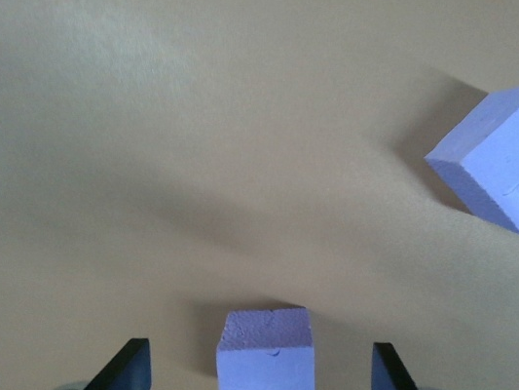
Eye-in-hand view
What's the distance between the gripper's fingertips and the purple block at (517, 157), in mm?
171
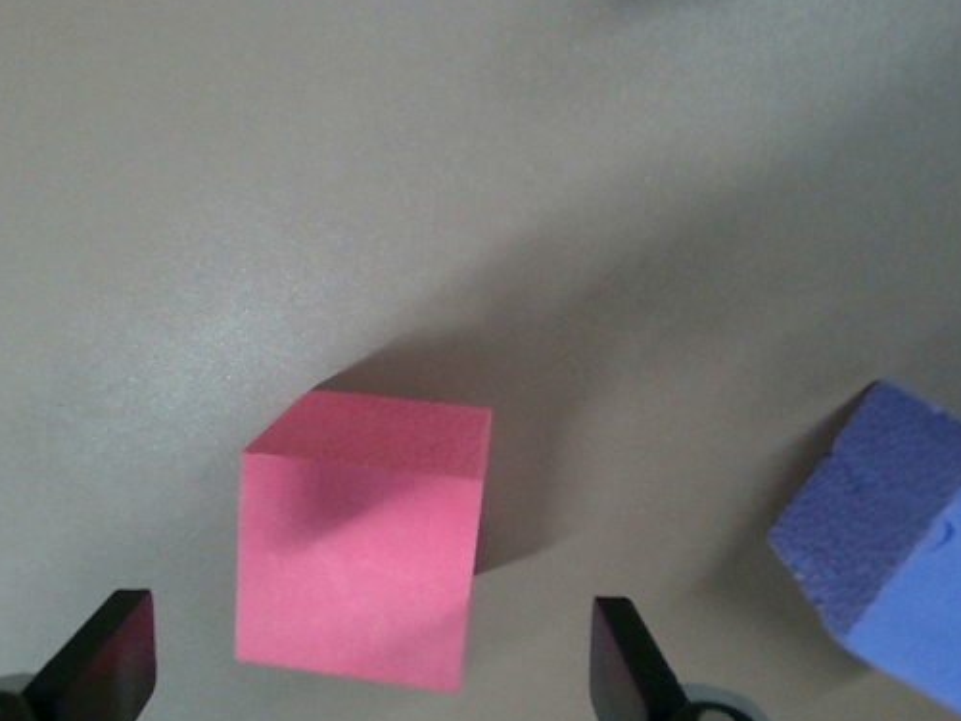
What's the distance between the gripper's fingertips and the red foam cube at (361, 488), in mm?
34
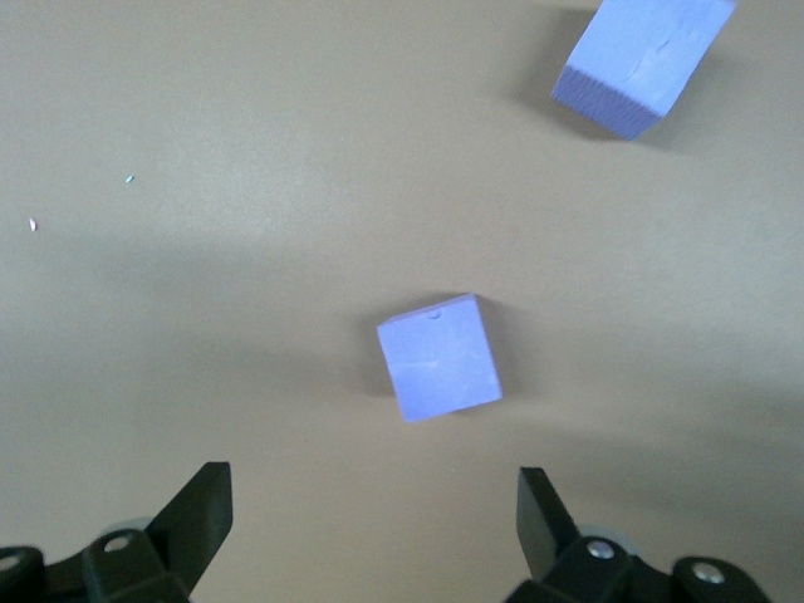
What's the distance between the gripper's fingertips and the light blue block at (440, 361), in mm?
125
